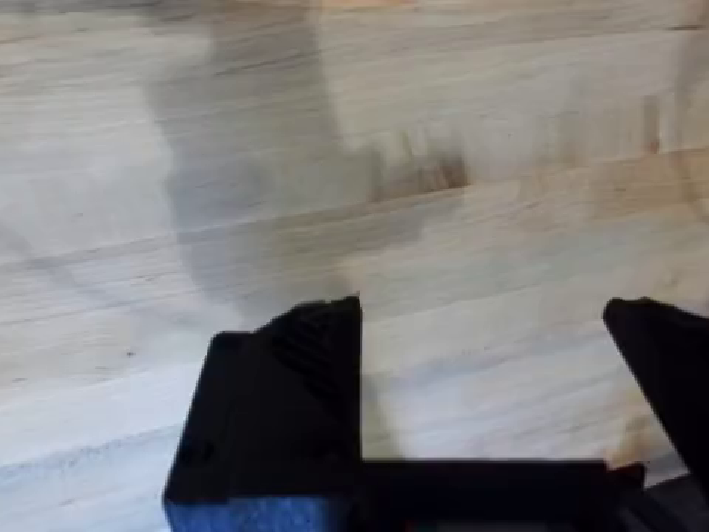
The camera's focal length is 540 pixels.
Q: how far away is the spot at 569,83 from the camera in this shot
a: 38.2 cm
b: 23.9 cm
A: a
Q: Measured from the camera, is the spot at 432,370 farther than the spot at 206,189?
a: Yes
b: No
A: a
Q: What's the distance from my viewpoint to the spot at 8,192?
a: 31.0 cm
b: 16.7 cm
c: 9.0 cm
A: a
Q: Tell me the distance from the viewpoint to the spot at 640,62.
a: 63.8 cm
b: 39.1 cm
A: b
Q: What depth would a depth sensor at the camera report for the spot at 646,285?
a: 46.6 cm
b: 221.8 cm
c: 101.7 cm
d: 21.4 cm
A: a
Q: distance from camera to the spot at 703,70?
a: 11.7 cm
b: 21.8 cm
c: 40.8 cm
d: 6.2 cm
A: c
